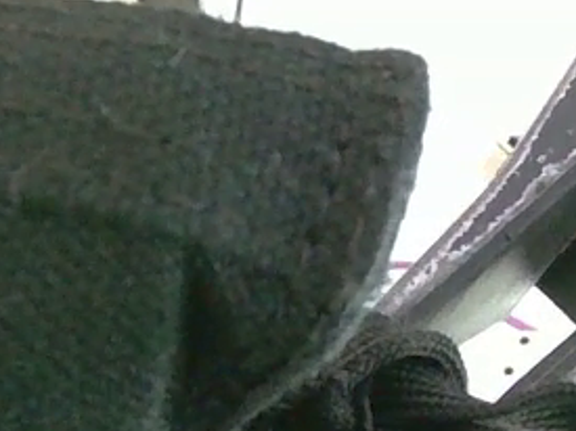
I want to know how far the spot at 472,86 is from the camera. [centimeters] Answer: roughly 77.5 cm
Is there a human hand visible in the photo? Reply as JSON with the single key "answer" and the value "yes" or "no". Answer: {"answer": "no"}
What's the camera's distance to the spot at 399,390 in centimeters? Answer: roughly 11.8 cm
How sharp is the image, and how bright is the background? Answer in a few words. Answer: Rather soft and grainy, with an overexposed background.
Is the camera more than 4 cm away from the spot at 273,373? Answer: yes
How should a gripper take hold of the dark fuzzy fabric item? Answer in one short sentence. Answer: Pinch a fold of the fabric gently but firmly, without snagging its fibres.
